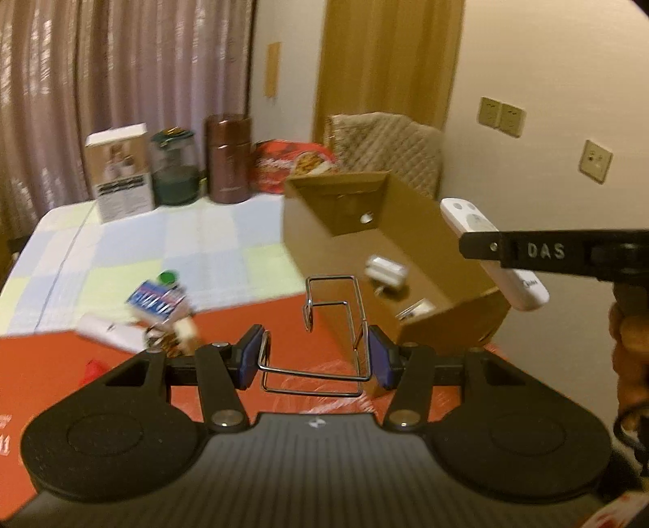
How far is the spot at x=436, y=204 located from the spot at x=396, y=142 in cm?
Approx. 46.3 cm
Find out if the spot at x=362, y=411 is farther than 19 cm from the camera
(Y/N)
Y
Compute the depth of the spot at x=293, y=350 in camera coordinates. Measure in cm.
Approx. 36.8 cm
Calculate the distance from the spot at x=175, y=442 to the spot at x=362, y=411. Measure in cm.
Approx. 29.6 cm
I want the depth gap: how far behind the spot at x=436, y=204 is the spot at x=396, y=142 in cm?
Approx. 38.2 cm
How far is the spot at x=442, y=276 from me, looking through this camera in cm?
Approx. 47.2 cm
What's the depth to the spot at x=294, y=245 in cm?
Approx. 48.4 cm
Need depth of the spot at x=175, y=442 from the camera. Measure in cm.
Approx. 4.9 cm
